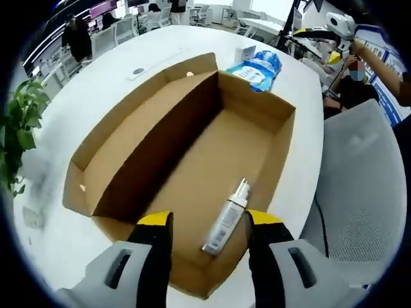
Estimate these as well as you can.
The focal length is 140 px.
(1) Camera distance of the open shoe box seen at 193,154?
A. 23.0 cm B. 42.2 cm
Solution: A.
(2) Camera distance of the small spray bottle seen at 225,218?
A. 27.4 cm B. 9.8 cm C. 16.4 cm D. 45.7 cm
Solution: C.
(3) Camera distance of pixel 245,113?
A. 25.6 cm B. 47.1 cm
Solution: A.
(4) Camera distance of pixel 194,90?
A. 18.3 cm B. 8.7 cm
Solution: A.
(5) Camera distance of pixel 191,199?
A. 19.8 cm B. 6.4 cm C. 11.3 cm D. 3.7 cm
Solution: A.
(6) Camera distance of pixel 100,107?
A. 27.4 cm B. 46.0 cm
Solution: A.
